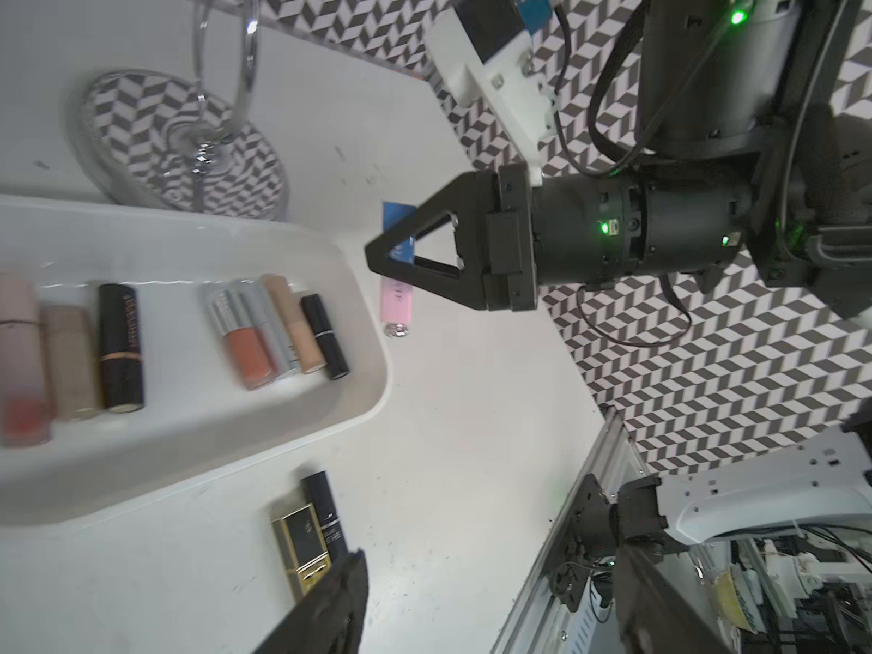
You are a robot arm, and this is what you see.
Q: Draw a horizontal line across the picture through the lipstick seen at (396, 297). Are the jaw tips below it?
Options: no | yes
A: yes
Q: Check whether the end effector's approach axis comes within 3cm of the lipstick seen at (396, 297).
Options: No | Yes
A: No
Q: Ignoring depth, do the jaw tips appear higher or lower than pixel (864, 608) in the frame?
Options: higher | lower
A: higher
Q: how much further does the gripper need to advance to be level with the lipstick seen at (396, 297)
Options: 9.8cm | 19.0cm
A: 19.0cm
